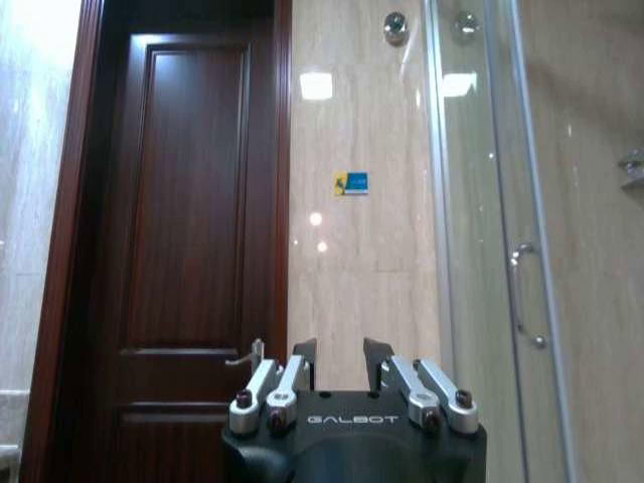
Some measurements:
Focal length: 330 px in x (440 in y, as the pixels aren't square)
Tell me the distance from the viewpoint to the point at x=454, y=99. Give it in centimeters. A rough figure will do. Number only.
118
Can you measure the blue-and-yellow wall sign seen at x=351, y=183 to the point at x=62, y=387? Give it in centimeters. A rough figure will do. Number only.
110
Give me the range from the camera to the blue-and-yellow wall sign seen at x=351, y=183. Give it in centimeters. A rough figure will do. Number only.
116
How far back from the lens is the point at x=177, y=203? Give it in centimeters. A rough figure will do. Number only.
126
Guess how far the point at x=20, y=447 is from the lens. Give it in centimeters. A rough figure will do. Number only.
100
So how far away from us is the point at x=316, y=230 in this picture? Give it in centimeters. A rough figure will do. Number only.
113
